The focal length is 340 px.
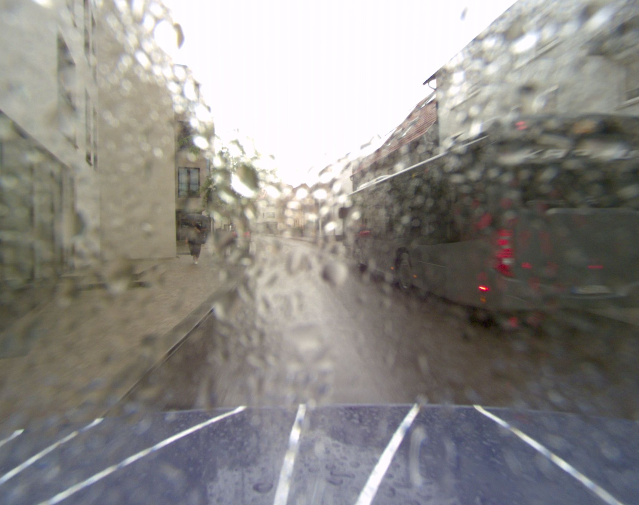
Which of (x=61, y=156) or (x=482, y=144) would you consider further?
(x=61, y=156)

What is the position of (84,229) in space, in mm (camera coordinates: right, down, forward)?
(-7616, -757, 10578)

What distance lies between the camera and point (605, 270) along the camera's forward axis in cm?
462

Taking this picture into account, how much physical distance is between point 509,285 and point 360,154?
1311 inches

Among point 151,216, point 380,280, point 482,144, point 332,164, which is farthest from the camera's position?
point 332,164

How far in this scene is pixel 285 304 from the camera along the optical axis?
24.8 ft

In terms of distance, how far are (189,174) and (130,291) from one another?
1980 cm

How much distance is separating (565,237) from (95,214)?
43.5ft

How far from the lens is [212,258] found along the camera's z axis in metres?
17.1

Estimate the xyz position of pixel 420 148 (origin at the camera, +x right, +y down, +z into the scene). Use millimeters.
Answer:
(5298, -5503, 18021)

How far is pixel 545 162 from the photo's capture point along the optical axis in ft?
14.4

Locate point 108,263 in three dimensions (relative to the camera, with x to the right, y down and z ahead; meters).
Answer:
(-8.39, 0.42, 13.06)

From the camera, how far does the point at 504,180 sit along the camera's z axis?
439cm

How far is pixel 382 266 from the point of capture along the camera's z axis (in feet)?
30.4

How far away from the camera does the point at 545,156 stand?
4.36 meters

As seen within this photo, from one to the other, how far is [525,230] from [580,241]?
2.56 feet

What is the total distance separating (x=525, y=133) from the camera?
447 centimetres

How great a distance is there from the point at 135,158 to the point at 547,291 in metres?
14.6

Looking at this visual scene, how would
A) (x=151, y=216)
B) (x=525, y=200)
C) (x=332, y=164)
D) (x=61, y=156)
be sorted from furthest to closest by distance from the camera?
(x=332, y=164)
(x=151, y=216)
(x=61, y=156)
(x=525, y=200)

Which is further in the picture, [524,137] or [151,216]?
[151,216]

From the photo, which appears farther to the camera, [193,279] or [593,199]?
[193,279]

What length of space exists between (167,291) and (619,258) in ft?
28.8

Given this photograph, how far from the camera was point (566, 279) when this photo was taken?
455 centimetres
